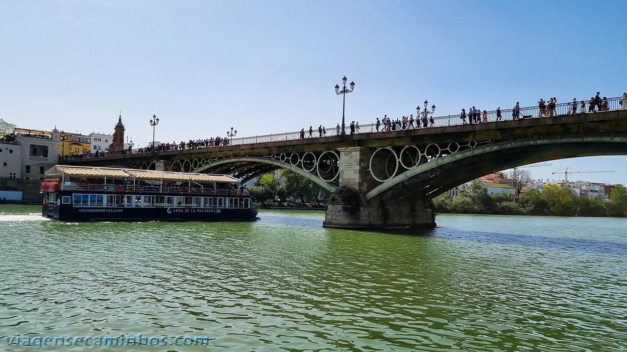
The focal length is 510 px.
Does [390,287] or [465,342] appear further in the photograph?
[390,287]

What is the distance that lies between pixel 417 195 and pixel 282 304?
3272 cm

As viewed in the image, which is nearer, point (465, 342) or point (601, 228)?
point (465, 342)

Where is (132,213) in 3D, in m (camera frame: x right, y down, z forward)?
(-15.03, 3.15, 42.31)

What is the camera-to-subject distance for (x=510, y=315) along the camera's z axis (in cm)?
1339

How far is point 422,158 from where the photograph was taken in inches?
1651

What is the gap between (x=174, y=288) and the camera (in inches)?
602

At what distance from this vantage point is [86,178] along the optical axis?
42906mm

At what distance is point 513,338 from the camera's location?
11.3 meters

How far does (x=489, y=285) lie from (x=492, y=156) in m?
19.6

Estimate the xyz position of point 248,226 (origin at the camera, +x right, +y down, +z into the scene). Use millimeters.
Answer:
(-5363, 4148, 42094)

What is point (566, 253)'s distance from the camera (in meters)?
28.6

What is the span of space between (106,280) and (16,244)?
10548 millimetres

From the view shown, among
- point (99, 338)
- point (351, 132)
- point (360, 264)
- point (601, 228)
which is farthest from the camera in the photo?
point (601, 228)

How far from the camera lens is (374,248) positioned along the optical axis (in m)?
27.3

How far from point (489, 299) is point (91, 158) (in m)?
72.6

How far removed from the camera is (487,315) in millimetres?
13250

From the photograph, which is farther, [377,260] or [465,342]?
[377,260]

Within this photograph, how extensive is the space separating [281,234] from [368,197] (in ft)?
27.6

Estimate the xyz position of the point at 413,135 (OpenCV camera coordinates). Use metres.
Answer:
(7.14, -2.89, 36.47)

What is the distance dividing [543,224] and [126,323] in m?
62.9

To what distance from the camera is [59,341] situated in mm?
10094

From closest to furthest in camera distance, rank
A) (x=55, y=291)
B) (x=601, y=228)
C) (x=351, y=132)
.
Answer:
1. (x=55, y=291)
2. (x=351, y=132)
3. (x=601, y=228)
